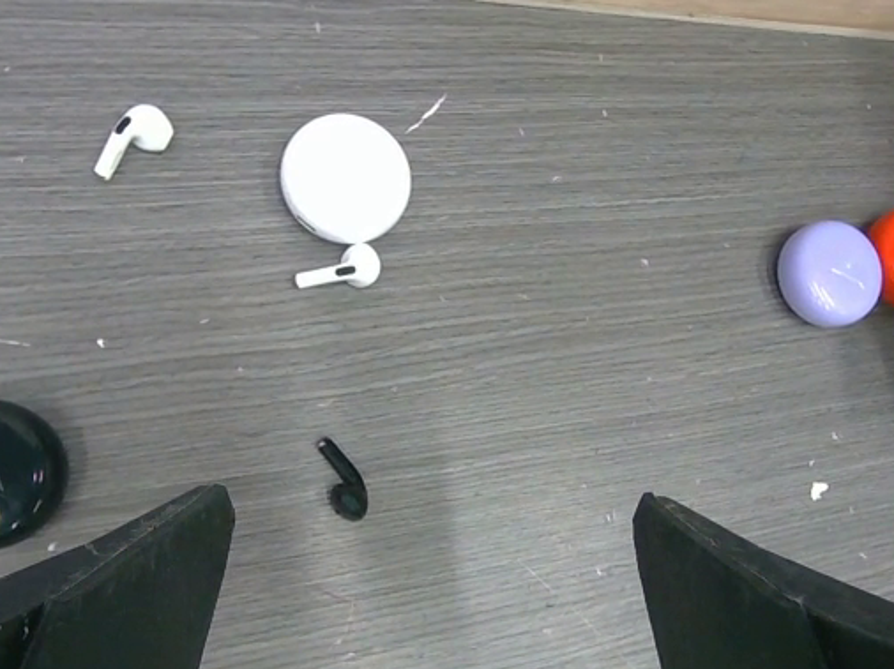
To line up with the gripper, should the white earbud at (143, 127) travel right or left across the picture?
right
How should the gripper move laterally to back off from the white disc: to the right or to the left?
right
